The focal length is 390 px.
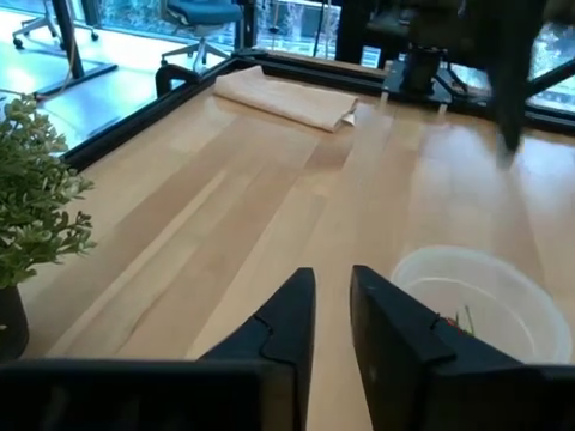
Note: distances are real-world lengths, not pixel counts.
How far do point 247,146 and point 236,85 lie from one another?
0.678ft

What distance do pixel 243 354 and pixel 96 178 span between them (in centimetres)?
46.8

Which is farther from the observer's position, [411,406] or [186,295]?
[186,295]

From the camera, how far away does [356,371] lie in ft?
0.951

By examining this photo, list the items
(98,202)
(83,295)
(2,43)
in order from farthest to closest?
(2,43), (98,202), (83,295)

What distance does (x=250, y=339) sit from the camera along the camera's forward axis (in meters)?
0.066

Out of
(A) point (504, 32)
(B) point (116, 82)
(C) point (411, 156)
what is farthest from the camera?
(B) point (116, 82)

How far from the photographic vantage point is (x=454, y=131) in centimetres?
66.5

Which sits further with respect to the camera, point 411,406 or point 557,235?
point 557,235

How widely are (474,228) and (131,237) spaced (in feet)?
1.245

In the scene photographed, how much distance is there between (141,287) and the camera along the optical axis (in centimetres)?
33.8

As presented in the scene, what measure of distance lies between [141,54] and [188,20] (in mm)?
667

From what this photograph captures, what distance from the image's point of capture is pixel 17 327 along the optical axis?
0.858 feet

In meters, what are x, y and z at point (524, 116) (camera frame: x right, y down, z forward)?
(0.119, -0.050, 0.193)

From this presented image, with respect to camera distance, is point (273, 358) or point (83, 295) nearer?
point (273, 358)

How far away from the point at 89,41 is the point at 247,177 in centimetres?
416.0

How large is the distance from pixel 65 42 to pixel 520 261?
3721 millimetres

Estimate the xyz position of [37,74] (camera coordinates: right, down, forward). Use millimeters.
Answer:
(-2053, -1156, 3171)

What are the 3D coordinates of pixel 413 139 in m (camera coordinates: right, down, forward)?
(0.204, -0.123, 0.626)

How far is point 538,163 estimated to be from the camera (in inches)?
23.44

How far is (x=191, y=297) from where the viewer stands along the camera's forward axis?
0.333m

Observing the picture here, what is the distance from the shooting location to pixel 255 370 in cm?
3.7

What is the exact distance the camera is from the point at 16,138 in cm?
20.9
